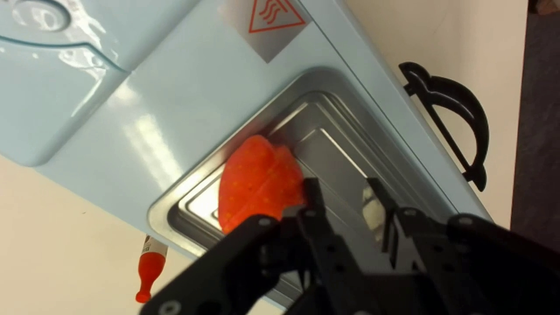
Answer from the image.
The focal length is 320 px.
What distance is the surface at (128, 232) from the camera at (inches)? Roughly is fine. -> About 19 in
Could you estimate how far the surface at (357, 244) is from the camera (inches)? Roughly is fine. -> About 10 in
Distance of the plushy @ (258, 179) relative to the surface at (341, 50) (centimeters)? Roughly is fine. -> About 8 cm
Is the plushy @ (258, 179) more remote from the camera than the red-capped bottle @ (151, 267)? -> No
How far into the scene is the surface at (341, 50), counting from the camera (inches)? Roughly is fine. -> About 7 in
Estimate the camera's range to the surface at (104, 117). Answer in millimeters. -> About 165 mm
